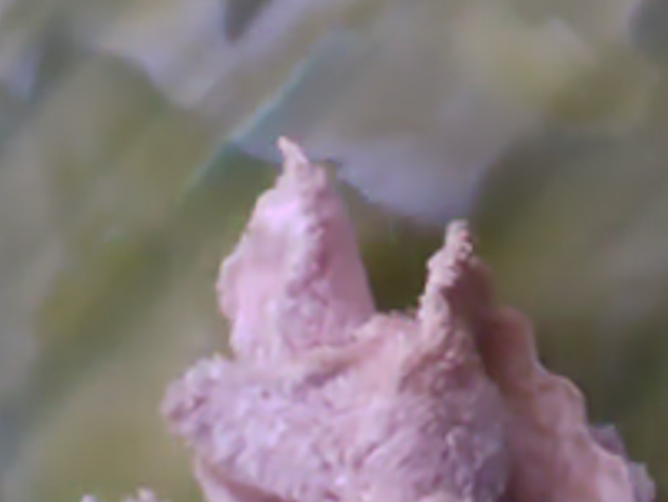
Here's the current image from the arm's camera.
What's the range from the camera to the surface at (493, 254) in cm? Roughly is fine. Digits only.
28

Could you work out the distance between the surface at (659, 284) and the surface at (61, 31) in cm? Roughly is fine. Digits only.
12

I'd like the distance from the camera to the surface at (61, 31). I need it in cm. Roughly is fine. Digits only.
28

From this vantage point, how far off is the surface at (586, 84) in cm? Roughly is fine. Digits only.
27

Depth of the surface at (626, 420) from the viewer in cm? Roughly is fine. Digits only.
28

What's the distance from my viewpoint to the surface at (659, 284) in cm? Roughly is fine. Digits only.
27

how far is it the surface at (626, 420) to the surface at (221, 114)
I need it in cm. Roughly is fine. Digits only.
9

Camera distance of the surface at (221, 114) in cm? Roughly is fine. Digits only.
28

